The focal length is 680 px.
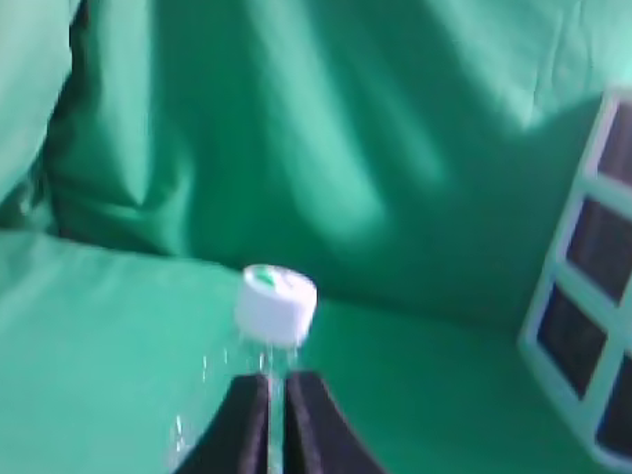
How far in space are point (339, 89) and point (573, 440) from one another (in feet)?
1.330

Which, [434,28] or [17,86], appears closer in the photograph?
[17,86]

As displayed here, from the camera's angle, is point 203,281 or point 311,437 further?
point 203,281

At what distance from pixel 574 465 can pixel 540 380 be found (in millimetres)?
148

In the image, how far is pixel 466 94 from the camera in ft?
2.396

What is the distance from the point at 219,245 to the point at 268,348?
510mm

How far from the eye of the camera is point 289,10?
0.699m

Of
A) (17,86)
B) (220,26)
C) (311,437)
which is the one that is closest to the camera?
(311,437)

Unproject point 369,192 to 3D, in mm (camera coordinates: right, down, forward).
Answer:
(59, -49, 760)

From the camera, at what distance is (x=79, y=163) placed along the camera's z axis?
0.716 meters

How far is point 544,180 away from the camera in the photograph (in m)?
0.764

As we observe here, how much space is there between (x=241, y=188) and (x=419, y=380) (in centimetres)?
28.0

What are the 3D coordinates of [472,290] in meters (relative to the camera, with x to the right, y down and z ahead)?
(0.178, 0.062, 0.795)

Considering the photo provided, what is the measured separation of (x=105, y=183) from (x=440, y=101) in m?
0.368

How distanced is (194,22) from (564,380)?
1.677 ft

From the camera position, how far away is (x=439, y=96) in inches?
28.78

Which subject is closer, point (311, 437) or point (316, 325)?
point (311, 437)

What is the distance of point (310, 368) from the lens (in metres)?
0.604

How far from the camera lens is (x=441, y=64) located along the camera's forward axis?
0.719m

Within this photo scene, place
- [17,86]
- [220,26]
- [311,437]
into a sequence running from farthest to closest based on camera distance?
[220,26] → [17,86] → [311,437]

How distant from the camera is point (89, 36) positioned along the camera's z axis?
2.191 feet

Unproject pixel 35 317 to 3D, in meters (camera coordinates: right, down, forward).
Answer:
(-0.241, 0.069, 0.571)

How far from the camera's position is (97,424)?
0.451m
